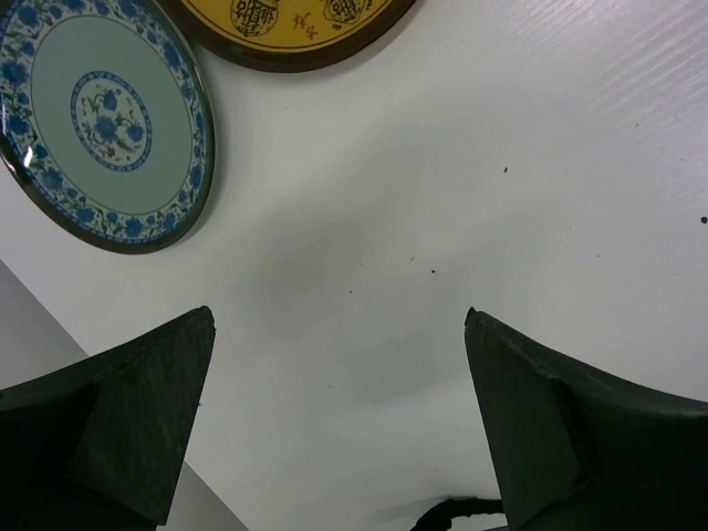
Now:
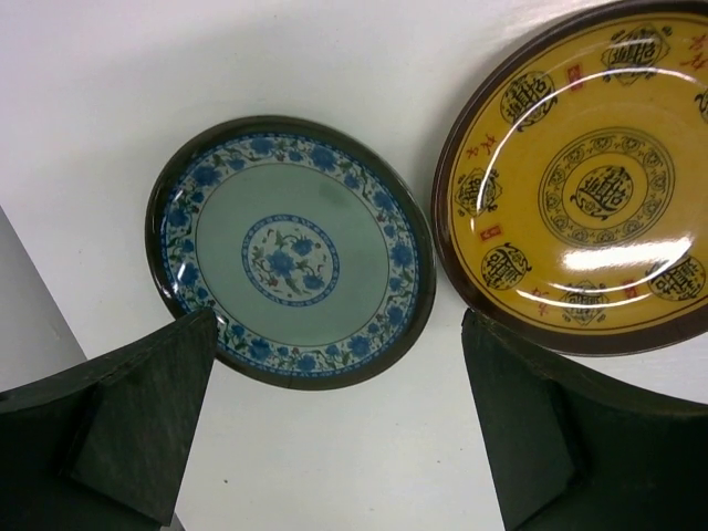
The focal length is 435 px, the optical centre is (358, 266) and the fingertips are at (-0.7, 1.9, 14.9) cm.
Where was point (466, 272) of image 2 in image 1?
[222, 34]
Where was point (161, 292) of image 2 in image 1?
[41, 207]
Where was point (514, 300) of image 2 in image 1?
[280, 37]
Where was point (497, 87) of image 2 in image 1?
out of view
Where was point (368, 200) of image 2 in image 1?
[122, 17]
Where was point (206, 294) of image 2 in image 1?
[76, 193]
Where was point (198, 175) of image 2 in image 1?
[8, 74]
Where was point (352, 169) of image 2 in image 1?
out of view
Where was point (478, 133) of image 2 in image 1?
out of view
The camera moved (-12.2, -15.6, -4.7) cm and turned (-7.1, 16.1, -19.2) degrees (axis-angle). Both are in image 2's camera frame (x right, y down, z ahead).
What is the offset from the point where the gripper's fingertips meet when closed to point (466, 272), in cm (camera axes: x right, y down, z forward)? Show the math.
Same point in image 1: (222, 34)
Lens distortion: small
Without the rotation = (222, 34) rotated by (7.1, -16.1, 19.2) degrees = (172, -136)
Shift in y = -136 - 272 = -408 px
Pixels from centre = -136 - 266 = -402 px
Depth = (focal length * move down - pixels from centre * move ahead) / shift = (435 * (-15.6) - (-402) * (-4.7)) / (-408) = (-6786 - 1889.4) / (-408) = -8675.4 / (-408) = 21.3 cm
Right of the camera = (x - centre x) * depth / focal length = (466 - 358) * 21.3 / 435 = 5.3 cm
Down from the camera = (y - centre y) * depth / focal length = (272 - 266) * 21.3 / 435 = 0.3 cm
From the fingertips = (right, down, depth) - fingertips = (5.3, 0.3, 21.3) - (-0.7, 1.9, 14.9) = (6.0, -1.6, 6.4) cm
Between the fingers? no
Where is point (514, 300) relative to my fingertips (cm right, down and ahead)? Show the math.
Same point in image 1: (280, 37)
Lens distortion: small
Without the rotation = (280, 37) rotated by (7.1, -16.1, 19.2) degrees = (240, -94)
Shift in y = -94 - 300 = -394 px
Pixels from centre = -94 - 266 = -360 px
Depth = (focal length * move down - pixels from centre * move ahead) / shift = (435 * (-15.6) - (-360) * (-4.7)) / (-394) = (-6786 - 1692) / (-394) = -8478 / (-394) = 21.5 cm
Right of the camera = (x - centre x) * depth / focal length = (514 - 358) * 21.5 / 435 = 7.7 cm
Down from the camera = (y - centre y) * depth / focal length = (300 - 266) * 21.5 / 435 = 1.7 cm
From the fingertips = (right, down, depth) - fingertips = (7.7, 1.7, 21.5) - (-0.7, 1.9, 14.9) = (8.4, -0.2, 6.6) cm
Between the fingers? no
